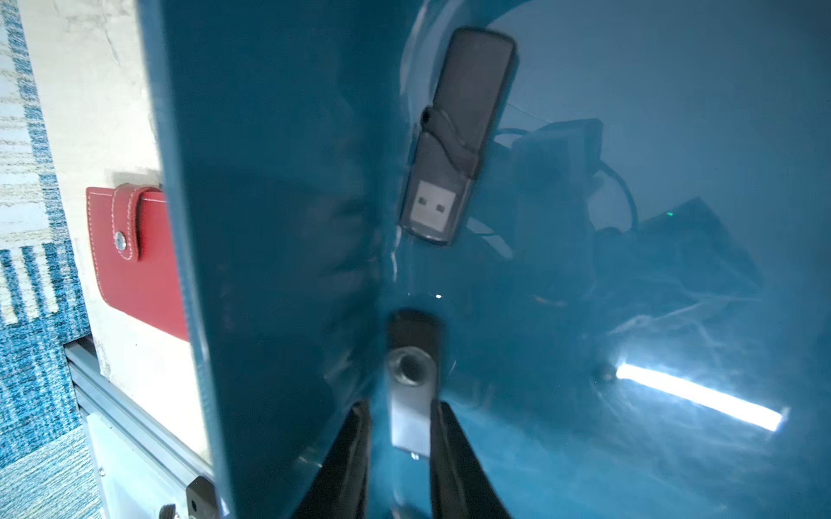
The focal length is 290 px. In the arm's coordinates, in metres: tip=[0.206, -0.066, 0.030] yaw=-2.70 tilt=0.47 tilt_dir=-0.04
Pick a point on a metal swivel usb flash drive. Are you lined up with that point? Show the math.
Metal swivel usb flash drive: at (412, 382)
Where the gripper would land: (409, 408)
Offset right in the picture ≈ 0.002 m
Offset up in the picture ≈ 0.010 m
Picture right, in the arm's axes = (cos(yaw), sin(yaw)) = (cos(-2.70), sin(-2.70)) = (-0.904, -0.427)
Picture up, in the arm's axes = (-sin(yaw), cos(yaw)) = (0.427, -0.904)
Move = offset right × picture right + offset up × picture up = 0.002 × (-0.904, -0.427) + 0.010 × (0.427, -0.904) = (0.002, -0.010) m
Goal = tip + move = (0.206, -0.066) + (0.002, -0.010) = (0.208, -0.076) m
Length of the move = √(0.002² + (-0.010)²) = 0.010 m
Lined up (within 0.02 m)? 0.010 < 0.02, so yes
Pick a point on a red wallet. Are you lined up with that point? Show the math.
Red wallet: at (134, 260)
Where the gripper would land: (409, 408)
Offset right in the picture ≈ -0.153 m
Offset up in the picture ≈ 0.032 m
Picture right, in the arm's axes = (cos(yaw), sin(yaw)) = (cos(-2.70), sin(-2.70)) = (-0.904, -0.427)
Picture up, in the arm's axes = (-sin(yaw), cos(yaw)) = (0.427, -0.904)
Move = offset right × picture right + offset up × picture up = -0.153 × (-0.904, -0.427) + 0.032 × (0.427, -0.904) = (0.152, 0.036) m
Goal = tip + move = (0.206, -0.066) + (0.152, 0.036) = (0.358, -0.030) m
Length of the move = √(0.152² + 0.036²) = 0.156 m
Lined up (within 0.02 m)? 0.156 ≥ 0.02, so no
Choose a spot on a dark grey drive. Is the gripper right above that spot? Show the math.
Dark grey drive: at (453, 135)
Where the gripper would land: (409, 408)
Offset right in the picture ≈ 0.011 m
Offset up in the picture ≈ 0.082 m
Picture right, in the arm's axes = (cos(yaw), sin(yaw)) = (cos(-2.70), sin(-2.70)) = (-0.904, -0.427)
Picture up, in the arm's axes = (-sin(yaw), cos(yaw)) = (0.427, -0.904)
Move = offset right × picture right + offset up × picture up = 0.011 × (-0.904, -0.427) + 0.082 × (0.427, -0.904) = (0.025, -0.079) m
Goal = tip + move = (0.206, -0.066) + (0.025, -0.079) = (0.231, -0.145) m
Length of the move = √(0.025² + (-0.079)²) = 0.083 m
Lined up (within 0.02 m)? 0.083 ≥ 0.02, so no
